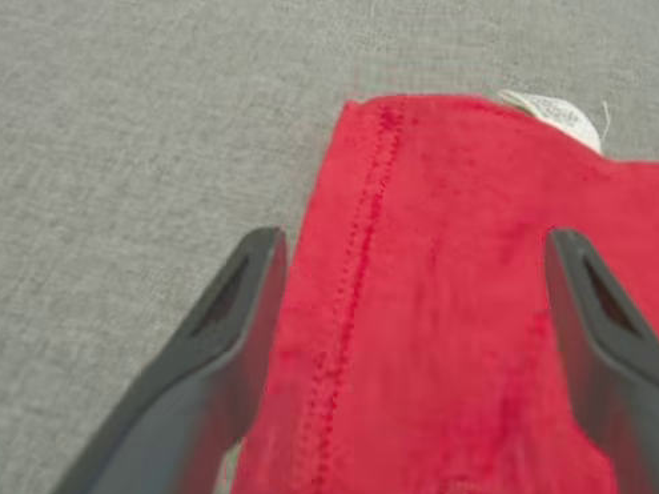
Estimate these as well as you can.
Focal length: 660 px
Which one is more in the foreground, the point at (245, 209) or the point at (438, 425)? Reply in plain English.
The point at (438, 425) sits closer.
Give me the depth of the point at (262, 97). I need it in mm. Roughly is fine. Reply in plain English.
198 mm or so.
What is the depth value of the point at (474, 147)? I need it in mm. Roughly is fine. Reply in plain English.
Estimated at 180 mm.
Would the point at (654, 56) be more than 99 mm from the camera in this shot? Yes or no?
yes
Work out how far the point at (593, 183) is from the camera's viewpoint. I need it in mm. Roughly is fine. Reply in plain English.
Somewhere near 179 mm.
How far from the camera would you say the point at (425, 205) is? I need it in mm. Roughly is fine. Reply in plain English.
It's about 167 mm away.
